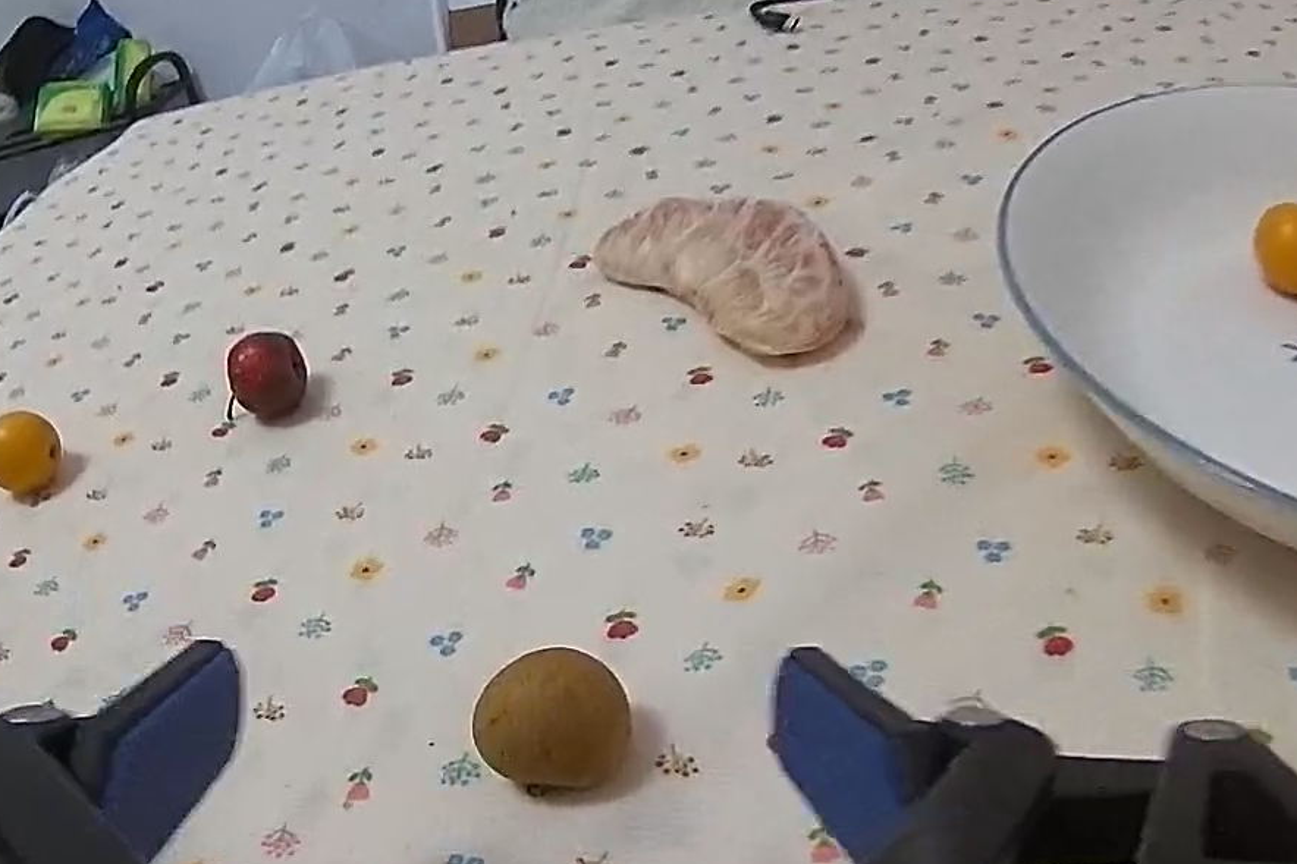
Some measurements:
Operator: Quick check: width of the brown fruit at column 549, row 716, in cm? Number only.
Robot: 2.9
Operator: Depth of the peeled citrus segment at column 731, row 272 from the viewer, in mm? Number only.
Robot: 303
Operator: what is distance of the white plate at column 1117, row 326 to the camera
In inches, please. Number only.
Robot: 9.7
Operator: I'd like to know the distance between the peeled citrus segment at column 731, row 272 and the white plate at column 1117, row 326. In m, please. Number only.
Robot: 0.109
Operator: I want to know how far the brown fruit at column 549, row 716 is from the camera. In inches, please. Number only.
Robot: 7.3
